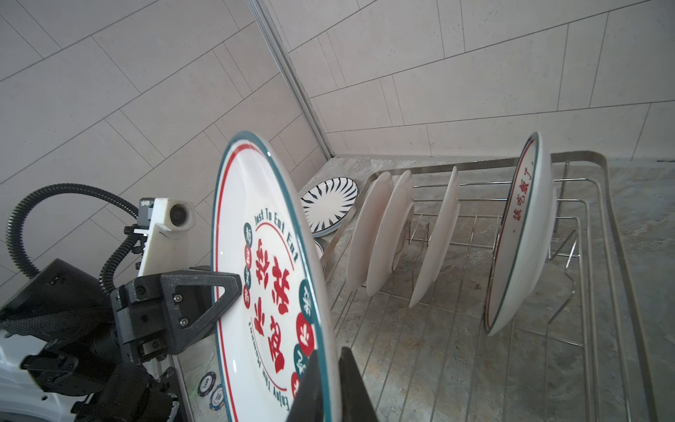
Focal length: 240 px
> Looking at this photo, which direction (right or left) should the gripper shift to line up with the white plate @ [263, 242]?
left
> Is the dish rack @ [439, 371] positioned nearer to the camera than the white plate @ [263, 242], or farther away from it? Answer with closer or farther.
farther
> Against the dish rack @ [439, 371], is the white plate @ [263, 242] down or up in the picture?
up
> To get to the dish rack @ [439, 371] in this view, which way must the white plate @ [263, 242] slide, left or right?
right
